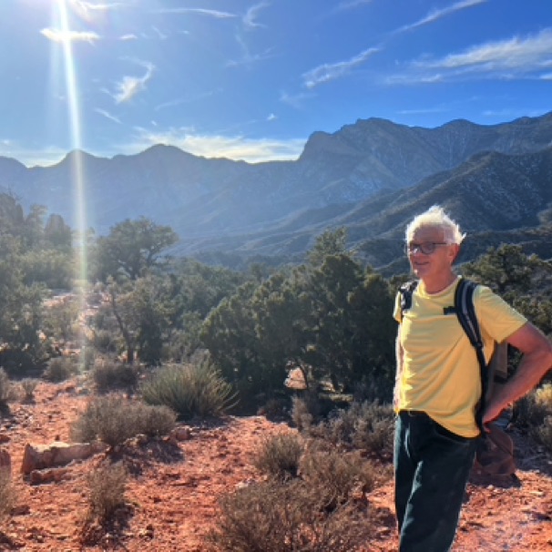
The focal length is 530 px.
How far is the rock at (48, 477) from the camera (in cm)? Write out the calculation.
Edge pixels: (27, 478), (68, 473)
Real size ~ 38.4 cm
Size in the image = sqrt((68 - 27)**2 + (478 - 473)**2) = 41 px
Depth = focal length * real size / size in the image = 530 * 38.4 / 41 = 496.4 cm
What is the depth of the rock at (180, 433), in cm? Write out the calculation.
Edge pixels: (171, 434), (191, 434)
Real size ~ 22.5 cm
Size in the image = 191 - 171 = 20 px
Depth = focal length * real size / size in the image = 530 * 22.5 / 20 = 596.2 cm
